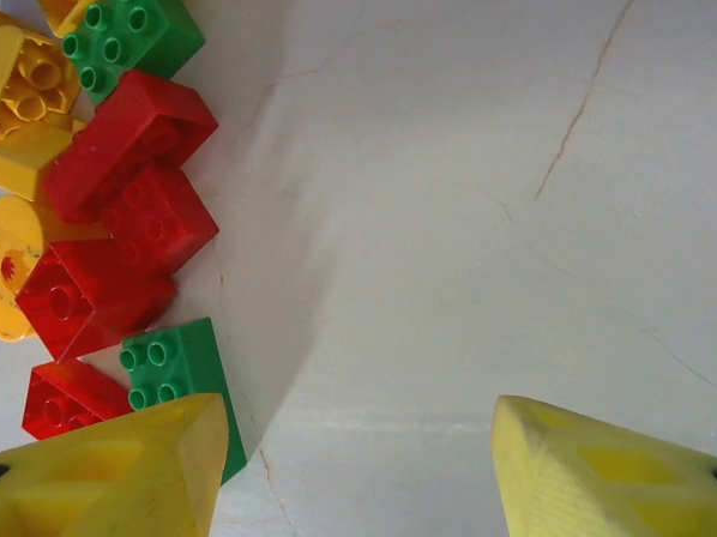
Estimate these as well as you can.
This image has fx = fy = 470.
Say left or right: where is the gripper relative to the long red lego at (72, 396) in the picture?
right
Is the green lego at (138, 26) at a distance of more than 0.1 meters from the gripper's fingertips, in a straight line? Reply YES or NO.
YES
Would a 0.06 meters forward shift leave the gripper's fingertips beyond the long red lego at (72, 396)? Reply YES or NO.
NO
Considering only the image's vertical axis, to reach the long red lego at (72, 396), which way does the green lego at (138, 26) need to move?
down
